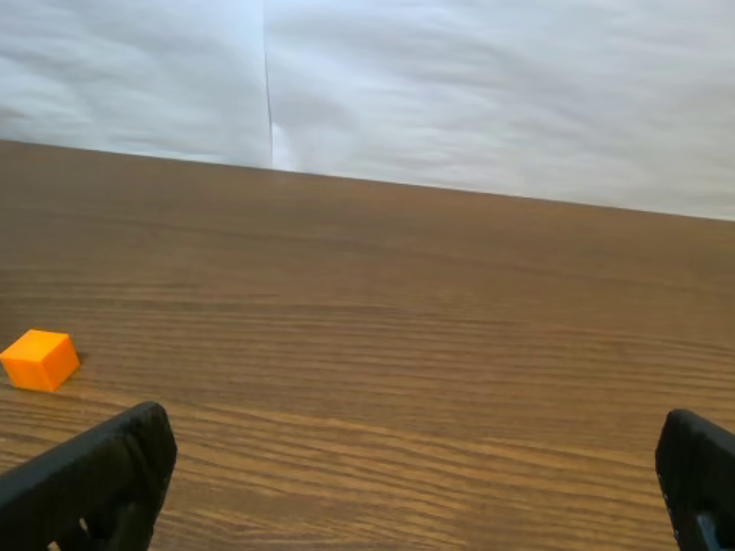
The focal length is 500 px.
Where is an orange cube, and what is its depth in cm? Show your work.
Location: (40, 360)
Edge pixels: (20, 339), (63, 382)
Span in pixels = sqrt((63 - 20)^2 + (382 - 339)^2) = 61 px
Actual span ≈ 3.8 cm
Distance = focal length * actual span / span in pixels = 500 * 3.8 / 61 = 31.1 cm
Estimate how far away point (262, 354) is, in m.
0.359
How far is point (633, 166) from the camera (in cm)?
59.5
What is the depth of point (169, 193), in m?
0.562
